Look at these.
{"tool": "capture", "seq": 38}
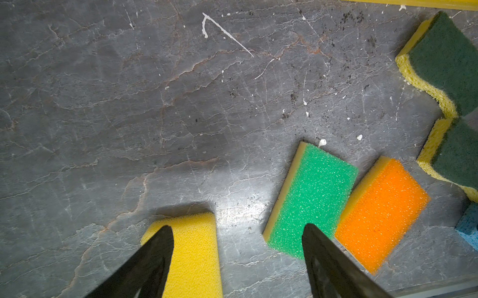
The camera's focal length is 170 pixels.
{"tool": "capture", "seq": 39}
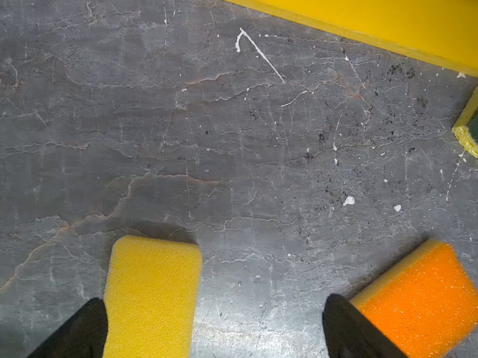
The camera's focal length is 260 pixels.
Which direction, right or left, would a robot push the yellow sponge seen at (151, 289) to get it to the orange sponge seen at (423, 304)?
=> Right.
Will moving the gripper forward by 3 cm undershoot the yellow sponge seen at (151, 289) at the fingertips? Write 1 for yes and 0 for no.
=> 1
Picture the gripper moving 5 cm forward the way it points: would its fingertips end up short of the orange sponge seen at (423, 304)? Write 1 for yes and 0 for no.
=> 1
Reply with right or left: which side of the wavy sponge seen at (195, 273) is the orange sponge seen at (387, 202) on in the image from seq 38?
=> Right.
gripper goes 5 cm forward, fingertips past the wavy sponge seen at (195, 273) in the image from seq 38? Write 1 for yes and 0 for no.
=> 1
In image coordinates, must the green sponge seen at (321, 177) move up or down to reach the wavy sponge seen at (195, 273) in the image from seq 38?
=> Down.
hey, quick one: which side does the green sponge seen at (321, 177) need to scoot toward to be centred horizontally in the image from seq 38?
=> Left.
